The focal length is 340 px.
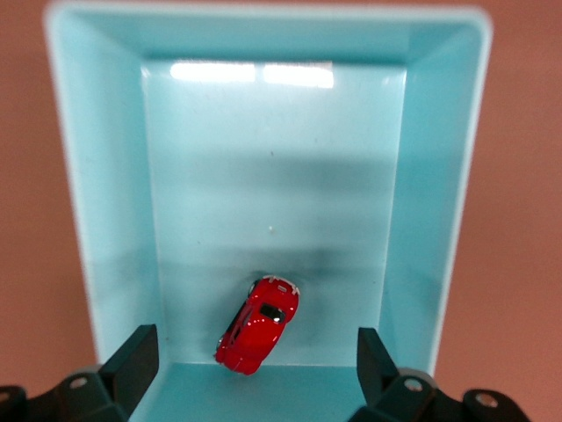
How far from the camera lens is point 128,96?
0.269 meters

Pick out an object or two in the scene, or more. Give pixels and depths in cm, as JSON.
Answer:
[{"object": "box", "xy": [110, 192], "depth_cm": 25.1}, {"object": "toy", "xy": [259, 323], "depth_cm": 29.9}]

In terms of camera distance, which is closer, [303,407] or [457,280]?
[303,407]

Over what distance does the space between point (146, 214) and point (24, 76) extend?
0.504 feet

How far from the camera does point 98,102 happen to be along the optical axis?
232mm

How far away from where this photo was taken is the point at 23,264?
0.333m

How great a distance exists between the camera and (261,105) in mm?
295

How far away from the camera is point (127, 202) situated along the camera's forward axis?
27.6 centimetres

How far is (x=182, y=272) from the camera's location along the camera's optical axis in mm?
335

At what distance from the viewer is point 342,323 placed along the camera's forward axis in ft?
1.154

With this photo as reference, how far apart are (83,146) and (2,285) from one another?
0.739 ft

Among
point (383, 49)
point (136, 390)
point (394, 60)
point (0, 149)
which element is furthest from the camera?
point (0, 149)

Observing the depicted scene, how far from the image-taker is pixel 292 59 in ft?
0.917

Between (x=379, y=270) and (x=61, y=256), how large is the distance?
313 mm

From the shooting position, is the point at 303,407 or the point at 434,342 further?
the point at 303,407

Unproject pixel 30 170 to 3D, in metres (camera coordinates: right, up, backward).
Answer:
(-0.232, 0.039, -0.309)

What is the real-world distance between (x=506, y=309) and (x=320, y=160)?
251 millimetres

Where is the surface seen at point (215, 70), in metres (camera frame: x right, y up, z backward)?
(-0.057, 0.120, -0.287)
